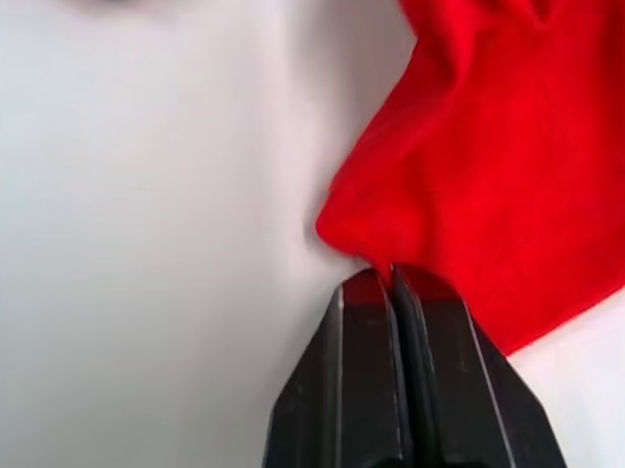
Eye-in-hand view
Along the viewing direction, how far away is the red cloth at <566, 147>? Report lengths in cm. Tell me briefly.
Measured from the camera, the red cloth at <566, 147> is 10.6 cm away.
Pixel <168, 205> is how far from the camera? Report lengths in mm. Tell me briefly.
The camera is separated from pixel <168, 205> by 103 mm.
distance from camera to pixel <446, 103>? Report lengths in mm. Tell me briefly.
Along the camera's viewing axis, pixel <446, 103> is 102 mm out.
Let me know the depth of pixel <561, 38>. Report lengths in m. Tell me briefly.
The distance between the lens and pixel <561, 38> is 0.110 m.
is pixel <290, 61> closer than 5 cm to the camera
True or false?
False
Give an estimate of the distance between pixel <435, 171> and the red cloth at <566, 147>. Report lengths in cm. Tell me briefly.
Straight-line distance, pixel <435, 171> to the red cloth at <566, 147>: 2.9 cm.
